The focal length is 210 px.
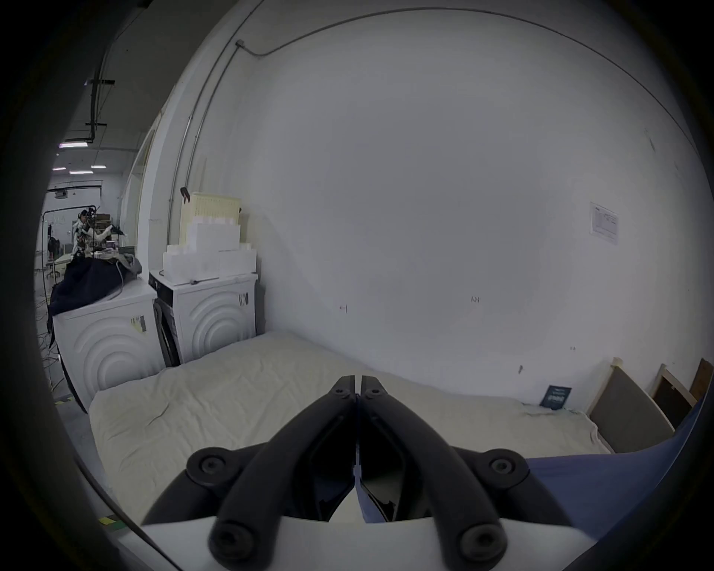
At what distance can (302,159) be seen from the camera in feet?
3.693

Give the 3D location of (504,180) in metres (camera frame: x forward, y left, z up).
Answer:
(0.713, -0.655, 0.473)

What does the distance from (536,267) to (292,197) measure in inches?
54.02

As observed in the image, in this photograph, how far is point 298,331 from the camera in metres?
1.300

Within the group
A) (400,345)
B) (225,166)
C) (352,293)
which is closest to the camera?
(400,345)

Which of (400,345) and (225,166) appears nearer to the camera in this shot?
(400,345)

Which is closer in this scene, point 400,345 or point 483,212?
point 483,212

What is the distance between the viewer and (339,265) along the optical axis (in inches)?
44.01

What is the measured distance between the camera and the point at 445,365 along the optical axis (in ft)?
3.073

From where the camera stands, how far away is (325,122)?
102.1 cm

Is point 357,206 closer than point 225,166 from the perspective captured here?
Yes

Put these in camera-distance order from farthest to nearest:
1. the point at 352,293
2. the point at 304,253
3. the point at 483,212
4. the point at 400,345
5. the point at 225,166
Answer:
the point at 225,166 → the point at 304,253 → the point at 352,293 → the point at 400,345 → the point at 483,212

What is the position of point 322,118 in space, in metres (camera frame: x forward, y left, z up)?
(1.025, 0.220, 1.044)

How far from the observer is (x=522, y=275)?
745mm

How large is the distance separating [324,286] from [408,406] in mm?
757

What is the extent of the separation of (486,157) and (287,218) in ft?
3.789

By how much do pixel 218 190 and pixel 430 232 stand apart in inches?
72.82

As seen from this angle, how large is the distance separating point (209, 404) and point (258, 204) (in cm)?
128.3

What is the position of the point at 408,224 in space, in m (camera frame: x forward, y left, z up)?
(0.937, -0.236, 0.286)

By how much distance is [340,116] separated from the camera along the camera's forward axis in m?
0.980

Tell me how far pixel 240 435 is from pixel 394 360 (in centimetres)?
79.5

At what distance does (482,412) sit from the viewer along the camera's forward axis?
718mm

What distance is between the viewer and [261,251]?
1367mm
